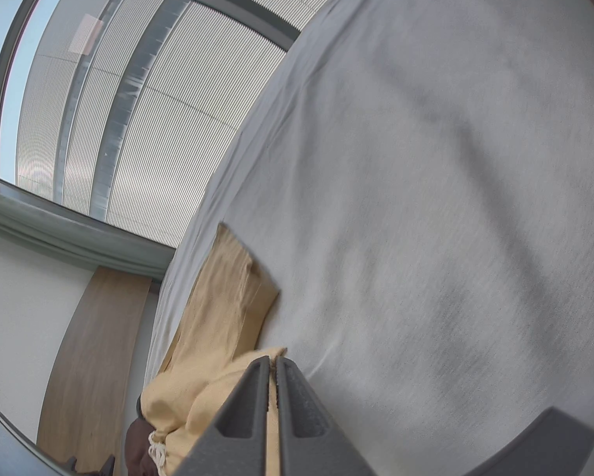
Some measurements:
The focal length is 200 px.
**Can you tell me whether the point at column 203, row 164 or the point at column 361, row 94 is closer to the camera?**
The point at column 361, row 94

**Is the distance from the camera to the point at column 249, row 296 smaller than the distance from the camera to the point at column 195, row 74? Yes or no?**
Yes

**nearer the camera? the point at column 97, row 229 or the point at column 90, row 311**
The point at column 90, row 311

